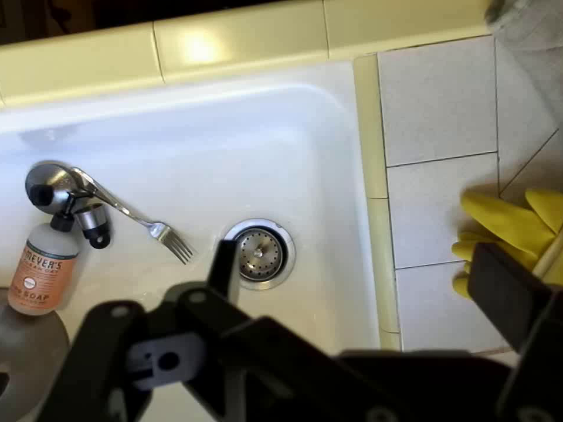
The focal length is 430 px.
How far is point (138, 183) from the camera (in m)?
0.605
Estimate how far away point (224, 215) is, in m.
0.613
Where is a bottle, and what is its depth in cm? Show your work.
Location: (41, 280)
Endpoints: (28, 314), (65, 212)
Size in the image = √((65 - 28)² + (314 - 212)²) = 109 px
Physical size ≈ 15.3 cm
Depth = focal length × physical size / size in the image = 430 × 15.3 / 109 = 60.4 cm
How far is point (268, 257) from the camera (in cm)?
62.5
